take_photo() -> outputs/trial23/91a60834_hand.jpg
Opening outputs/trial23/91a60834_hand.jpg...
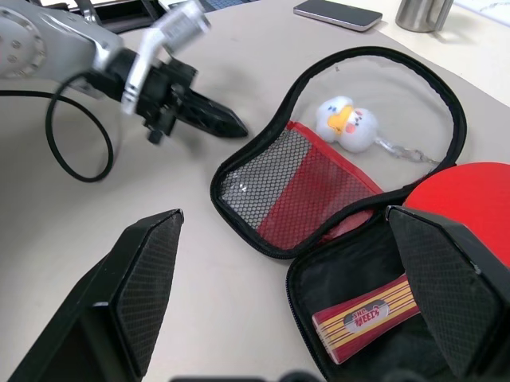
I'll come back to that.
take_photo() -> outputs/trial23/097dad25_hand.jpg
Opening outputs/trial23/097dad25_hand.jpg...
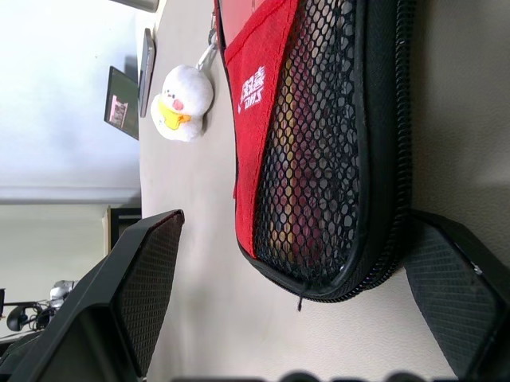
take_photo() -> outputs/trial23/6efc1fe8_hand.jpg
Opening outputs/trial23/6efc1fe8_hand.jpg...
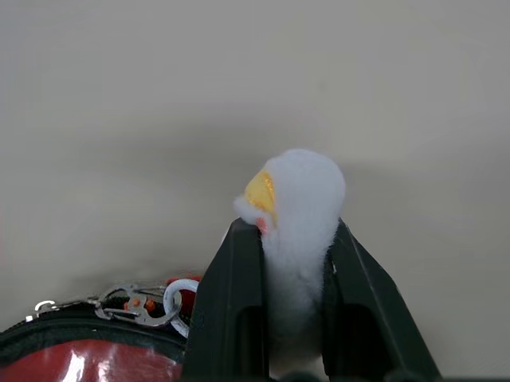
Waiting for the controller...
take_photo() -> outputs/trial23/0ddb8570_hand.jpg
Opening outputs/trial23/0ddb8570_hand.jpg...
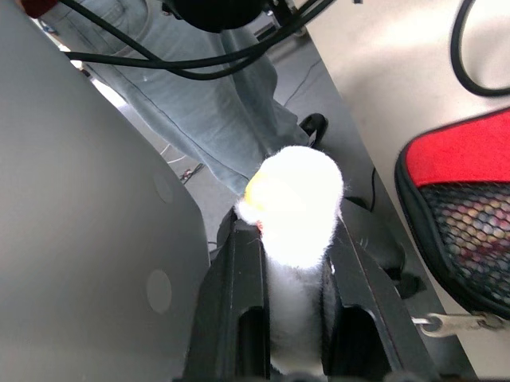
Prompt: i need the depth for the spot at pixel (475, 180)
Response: 0.171 meters

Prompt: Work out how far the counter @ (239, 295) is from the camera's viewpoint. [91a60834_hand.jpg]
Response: 0.243 meters

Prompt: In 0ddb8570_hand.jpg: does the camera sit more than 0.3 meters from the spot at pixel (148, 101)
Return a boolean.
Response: True

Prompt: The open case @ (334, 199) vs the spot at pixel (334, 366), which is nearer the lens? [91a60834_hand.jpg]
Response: The spot at pixel (334, 366)

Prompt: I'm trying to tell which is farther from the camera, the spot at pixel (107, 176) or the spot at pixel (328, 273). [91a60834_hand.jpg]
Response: The spot at pixel (107, 176)

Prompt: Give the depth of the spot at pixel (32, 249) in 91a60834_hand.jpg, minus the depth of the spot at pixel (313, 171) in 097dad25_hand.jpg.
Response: 0.164 meters

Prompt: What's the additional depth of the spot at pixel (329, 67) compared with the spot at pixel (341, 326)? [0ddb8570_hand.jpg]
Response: 0.213 meters

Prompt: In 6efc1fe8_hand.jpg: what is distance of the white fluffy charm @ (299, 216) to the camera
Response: 0.069 meters

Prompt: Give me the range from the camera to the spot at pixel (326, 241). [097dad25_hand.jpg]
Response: 0.099 meters

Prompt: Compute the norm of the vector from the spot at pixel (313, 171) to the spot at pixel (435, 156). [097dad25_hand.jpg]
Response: 0.037 meters

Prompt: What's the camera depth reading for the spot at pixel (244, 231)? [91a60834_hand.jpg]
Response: 0.272 meters

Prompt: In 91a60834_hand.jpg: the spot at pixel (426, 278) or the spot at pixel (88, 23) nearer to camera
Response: The spot at pixel (426, 278)

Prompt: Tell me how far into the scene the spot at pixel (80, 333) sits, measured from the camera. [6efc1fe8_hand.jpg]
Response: 0.118 meters

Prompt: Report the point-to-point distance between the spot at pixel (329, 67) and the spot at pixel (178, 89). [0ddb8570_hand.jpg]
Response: 0.348 meters

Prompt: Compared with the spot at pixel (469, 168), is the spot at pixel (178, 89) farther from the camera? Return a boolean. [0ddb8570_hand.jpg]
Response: True

